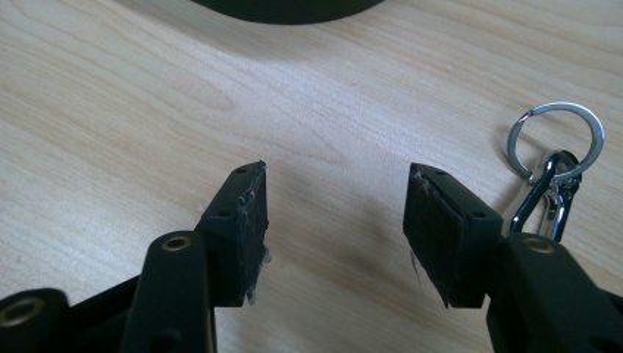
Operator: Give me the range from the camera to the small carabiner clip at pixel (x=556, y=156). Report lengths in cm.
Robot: 11.8
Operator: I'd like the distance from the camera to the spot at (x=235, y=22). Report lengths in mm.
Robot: 133
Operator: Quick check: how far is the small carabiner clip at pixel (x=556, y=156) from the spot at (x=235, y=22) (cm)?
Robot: 13.6
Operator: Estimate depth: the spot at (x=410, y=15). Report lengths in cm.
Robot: 13.8
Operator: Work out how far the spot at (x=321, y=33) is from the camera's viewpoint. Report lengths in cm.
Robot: 13.4
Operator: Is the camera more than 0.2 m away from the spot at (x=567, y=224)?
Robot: nope
